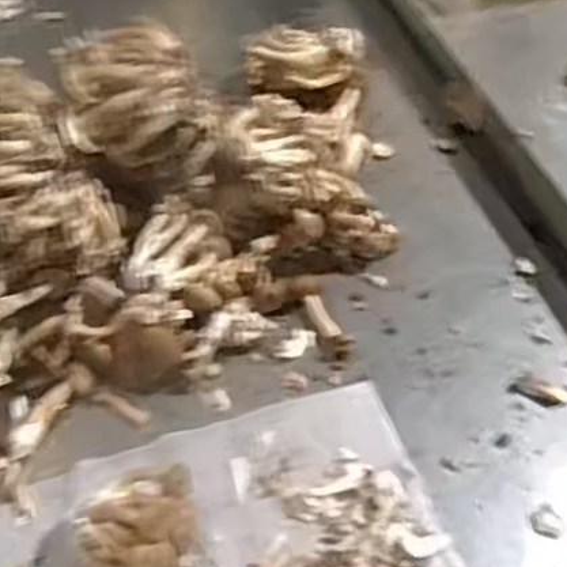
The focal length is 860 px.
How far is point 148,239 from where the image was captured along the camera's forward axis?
0.62m

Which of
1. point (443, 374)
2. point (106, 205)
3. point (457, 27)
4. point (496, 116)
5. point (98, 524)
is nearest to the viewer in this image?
point (98, 524)

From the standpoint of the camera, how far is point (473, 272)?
2.249ft

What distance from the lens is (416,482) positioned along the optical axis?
0.56 meters

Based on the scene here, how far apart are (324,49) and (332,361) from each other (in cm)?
28.1

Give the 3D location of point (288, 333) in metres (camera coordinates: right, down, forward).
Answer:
(0.003, 0.037, 0.629)

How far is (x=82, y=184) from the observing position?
1.819 ft

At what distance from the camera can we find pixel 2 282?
573mm

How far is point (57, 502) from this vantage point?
55.2 centimetres

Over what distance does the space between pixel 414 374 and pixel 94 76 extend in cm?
30.8

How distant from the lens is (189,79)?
1.855 ft

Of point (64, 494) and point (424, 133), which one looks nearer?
point (64, 494)

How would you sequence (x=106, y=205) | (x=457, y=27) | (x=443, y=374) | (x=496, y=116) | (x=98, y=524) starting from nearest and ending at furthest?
1. (x=98, y=524)
2. (x=106, y=205)
3. (x=443, y=374)
4. (x=496, y=116)
5. (x=457, y=27)

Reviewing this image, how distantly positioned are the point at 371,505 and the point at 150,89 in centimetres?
30.1

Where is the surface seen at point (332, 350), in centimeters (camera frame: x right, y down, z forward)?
(3.5, 4.9, 63.0)

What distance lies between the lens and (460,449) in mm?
591

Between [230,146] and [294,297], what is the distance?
12.7 cm

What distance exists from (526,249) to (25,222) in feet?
1.29

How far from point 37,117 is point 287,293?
224 mm

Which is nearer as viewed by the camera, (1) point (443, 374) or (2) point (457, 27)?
(1) point (443, 374)

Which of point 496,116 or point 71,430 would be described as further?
point 71,430

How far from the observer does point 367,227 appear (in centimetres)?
66.5

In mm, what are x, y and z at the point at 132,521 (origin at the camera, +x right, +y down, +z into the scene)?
(-88, 138, 492)
